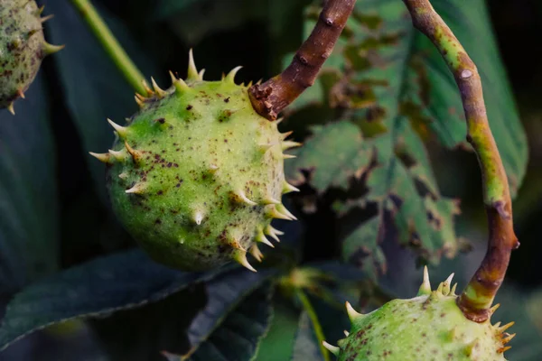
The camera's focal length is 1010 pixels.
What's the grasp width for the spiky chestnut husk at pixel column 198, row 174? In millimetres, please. I'd estimate 58 mm.
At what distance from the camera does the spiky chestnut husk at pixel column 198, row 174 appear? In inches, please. Somewhere near 10.5 in.
